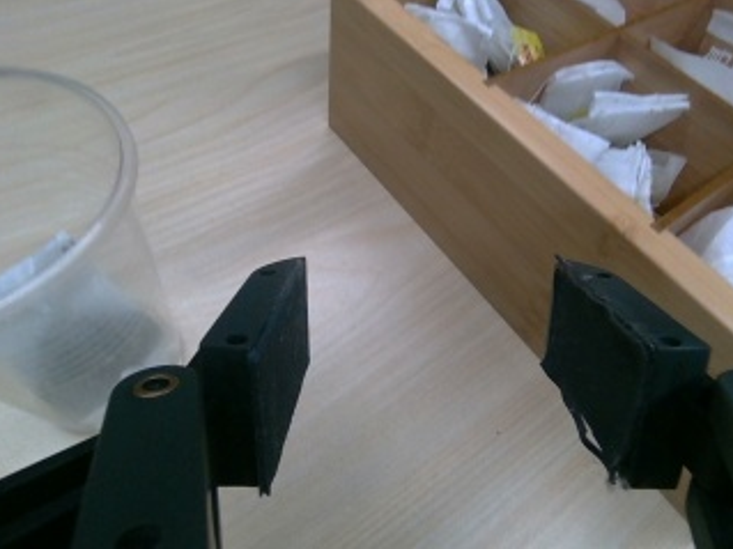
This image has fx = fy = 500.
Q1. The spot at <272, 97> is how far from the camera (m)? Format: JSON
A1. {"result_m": 0.264}

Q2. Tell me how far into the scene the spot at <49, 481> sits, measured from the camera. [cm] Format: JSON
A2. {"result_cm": 6.4}

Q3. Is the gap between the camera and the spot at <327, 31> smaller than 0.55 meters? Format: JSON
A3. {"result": true}

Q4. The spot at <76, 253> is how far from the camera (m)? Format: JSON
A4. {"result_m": 0.096}

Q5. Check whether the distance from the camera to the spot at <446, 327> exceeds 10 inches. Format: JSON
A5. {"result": false}

